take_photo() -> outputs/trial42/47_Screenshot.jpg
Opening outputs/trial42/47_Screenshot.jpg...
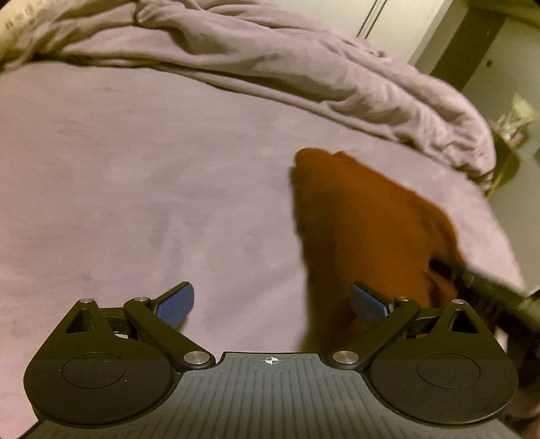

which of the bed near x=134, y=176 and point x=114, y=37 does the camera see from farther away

Point x=114, y=37.

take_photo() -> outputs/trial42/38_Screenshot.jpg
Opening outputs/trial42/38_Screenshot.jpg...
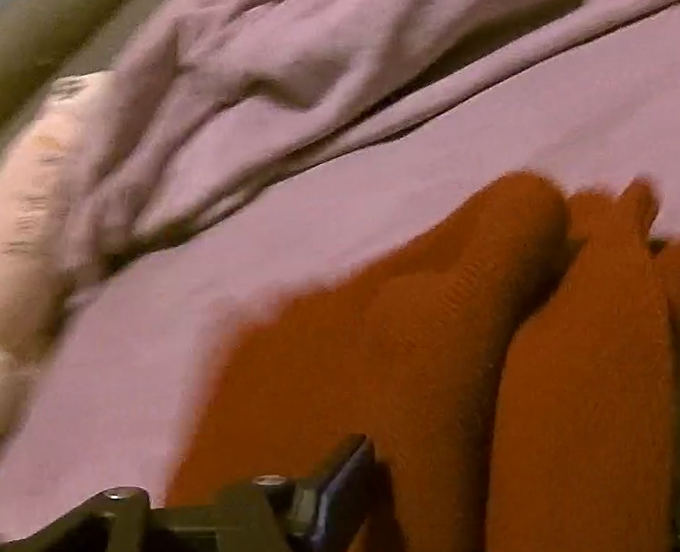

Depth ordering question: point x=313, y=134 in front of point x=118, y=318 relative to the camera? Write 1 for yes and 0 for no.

1

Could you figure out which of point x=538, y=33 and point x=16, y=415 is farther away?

Point x=16, y=415.

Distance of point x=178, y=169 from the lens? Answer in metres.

0.746 m.

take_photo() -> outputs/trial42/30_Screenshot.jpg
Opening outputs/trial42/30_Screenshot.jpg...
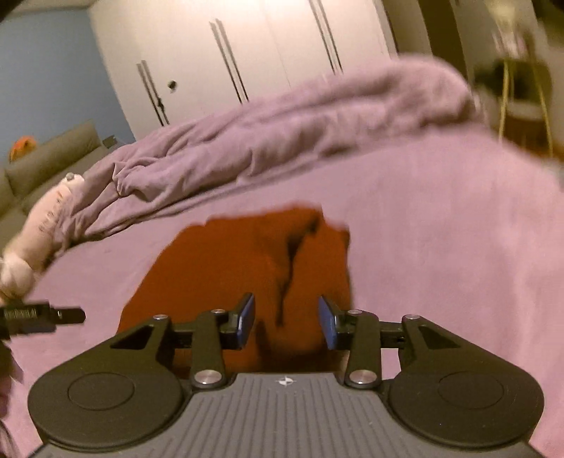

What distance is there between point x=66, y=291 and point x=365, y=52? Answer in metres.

2.284 m.

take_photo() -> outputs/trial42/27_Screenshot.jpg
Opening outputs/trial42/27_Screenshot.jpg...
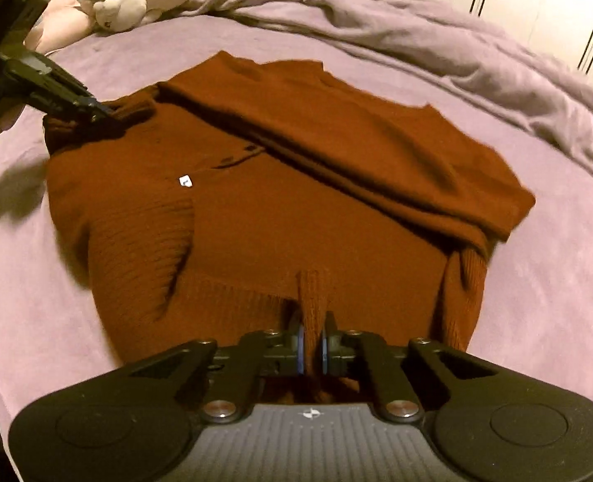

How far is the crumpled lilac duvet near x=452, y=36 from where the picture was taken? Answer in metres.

0.450 m.

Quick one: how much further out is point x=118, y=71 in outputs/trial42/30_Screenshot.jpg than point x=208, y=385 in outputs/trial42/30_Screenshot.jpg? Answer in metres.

1.758 m.

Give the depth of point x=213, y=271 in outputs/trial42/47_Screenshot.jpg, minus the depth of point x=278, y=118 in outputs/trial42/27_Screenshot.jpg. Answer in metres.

-0.085 m.

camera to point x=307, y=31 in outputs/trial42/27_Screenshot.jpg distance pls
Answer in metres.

0.600 m.

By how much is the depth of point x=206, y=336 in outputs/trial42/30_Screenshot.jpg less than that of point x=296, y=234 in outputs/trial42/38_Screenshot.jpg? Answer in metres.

0.435 m.

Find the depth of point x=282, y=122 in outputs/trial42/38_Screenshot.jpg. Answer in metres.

0.605 m.

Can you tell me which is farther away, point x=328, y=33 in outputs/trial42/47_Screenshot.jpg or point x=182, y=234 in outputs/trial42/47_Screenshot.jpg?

Point x=328, y=33 in outputs/trial42/47_Screenshot.jpg.

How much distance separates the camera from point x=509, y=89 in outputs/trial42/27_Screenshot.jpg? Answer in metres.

0.414 m.

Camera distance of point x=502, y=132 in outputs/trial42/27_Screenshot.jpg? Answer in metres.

0.395 m.

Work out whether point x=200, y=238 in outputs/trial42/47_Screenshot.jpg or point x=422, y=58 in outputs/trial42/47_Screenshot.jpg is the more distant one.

Point x=422, y=58 in outputs/trial42/47_Screenshot.jpg.

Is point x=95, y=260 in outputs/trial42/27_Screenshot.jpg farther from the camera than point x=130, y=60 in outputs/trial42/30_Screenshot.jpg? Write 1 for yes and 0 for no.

0

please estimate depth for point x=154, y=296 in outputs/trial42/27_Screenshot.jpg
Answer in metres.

0.139 m.

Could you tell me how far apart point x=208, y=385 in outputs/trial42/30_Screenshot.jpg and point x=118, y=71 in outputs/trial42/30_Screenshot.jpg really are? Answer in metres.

2.926 m.

